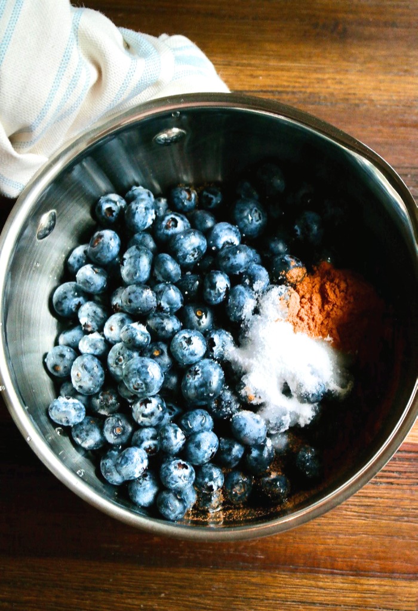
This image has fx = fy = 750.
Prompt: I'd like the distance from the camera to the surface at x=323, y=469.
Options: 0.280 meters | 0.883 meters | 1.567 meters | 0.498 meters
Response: 0.280 meters

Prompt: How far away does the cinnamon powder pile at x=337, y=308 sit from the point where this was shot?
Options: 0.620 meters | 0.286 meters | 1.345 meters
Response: 0.286 meters

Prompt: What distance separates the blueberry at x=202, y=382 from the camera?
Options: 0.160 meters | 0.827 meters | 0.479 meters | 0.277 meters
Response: 0.277 meters

